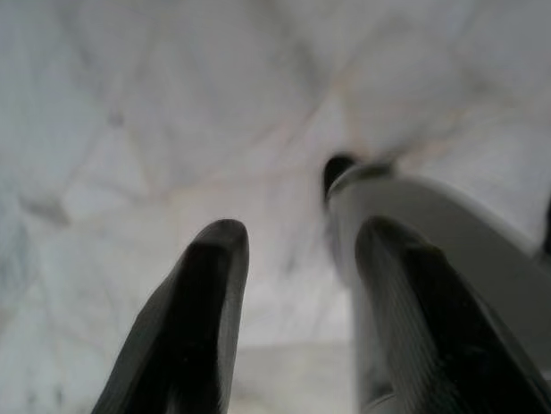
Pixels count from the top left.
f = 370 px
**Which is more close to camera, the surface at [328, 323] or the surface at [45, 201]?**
The surface at [328, 323].

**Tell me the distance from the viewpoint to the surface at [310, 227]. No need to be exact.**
66cm.

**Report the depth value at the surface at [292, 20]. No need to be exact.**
64cm.

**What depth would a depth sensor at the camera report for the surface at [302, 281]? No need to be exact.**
68cm.

